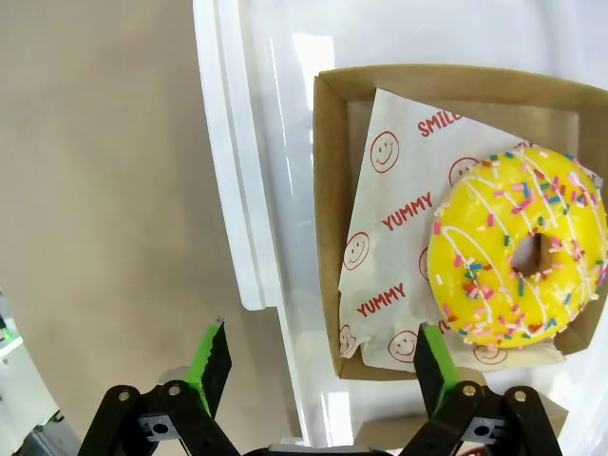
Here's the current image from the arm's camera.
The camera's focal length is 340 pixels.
Estimate, in the real 3D scene, the distance from the point at x=567, y=268 to the point at x=559, y=76. Tell me briefly.
The distance is about 9.3 cm.
Estimate, in the real 3D scene, the distance from the point at x=331, y=243 to the point at x=231, y=333. Tell me briefly.
The distance is about 9.3 cm.
Estimate, in the real 3D scene, the distance from the point at x=112, y=232 to the point at x=561, y=178. Tell me briefly.
The distance is about 23.0 cm.
